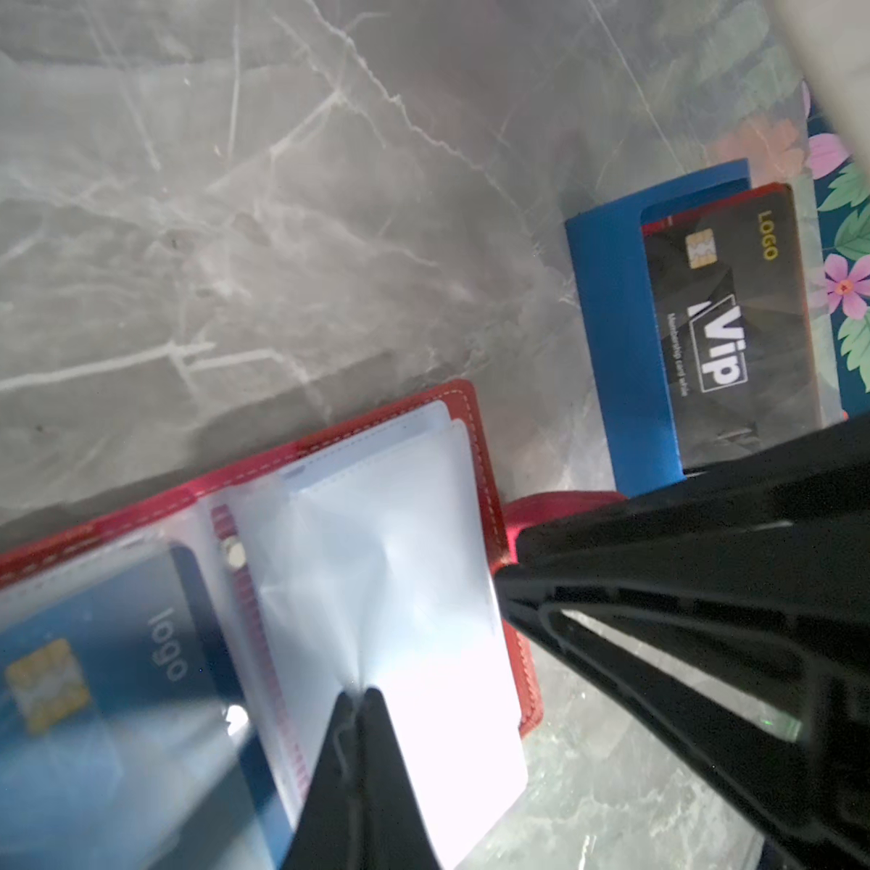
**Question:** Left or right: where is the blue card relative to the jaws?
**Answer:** Left.

